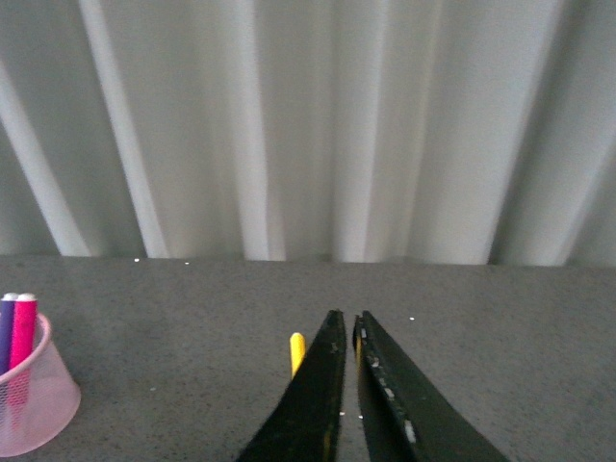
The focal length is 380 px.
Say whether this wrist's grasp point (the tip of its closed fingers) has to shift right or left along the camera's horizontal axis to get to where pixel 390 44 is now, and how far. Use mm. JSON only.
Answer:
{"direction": "right", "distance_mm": 83}

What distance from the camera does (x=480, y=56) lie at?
0.437 metres

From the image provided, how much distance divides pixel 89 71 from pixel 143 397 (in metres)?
0.407

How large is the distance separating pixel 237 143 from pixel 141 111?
12.3 centimetres

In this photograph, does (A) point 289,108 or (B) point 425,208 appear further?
(B) point 425,208

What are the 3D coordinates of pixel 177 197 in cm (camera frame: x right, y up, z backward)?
(-18.9, 5.5, -55.4)

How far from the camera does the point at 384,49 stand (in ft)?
1.382

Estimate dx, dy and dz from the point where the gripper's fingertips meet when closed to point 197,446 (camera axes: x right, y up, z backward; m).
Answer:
(-0.107, -0.167, -0.242)

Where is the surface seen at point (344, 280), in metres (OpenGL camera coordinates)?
(0.051, -0.064, -0.552)

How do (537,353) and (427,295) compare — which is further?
(427,295)

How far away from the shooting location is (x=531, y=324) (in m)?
0.469

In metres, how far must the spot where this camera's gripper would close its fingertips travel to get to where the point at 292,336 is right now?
0.364

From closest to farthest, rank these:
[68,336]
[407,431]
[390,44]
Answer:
[407,431] < [390,44] < [68,336]

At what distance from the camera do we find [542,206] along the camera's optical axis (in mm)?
540

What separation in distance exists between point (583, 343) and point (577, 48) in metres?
0.343

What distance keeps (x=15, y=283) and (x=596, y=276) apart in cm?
84.1

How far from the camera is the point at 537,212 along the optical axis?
548 mm

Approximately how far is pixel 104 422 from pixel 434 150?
494 millimetres

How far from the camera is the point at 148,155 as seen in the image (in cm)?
49.9

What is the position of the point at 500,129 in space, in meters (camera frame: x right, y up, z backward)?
(0.236, 0.131, -0.469)

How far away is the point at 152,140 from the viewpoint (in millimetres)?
494

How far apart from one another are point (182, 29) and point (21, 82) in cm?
20.7

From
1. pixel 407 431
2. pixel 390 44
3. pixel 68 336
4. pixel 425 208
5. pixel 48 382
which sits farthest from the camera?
pixel 425 208

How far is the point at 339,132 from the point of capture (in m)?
0.502

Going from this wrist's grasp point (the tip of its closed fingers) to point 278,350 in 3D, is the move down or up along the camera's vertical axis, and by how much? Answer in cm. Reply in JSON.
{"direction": "down", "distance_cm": 11.0}

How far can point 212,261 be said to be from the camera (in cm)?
59.3
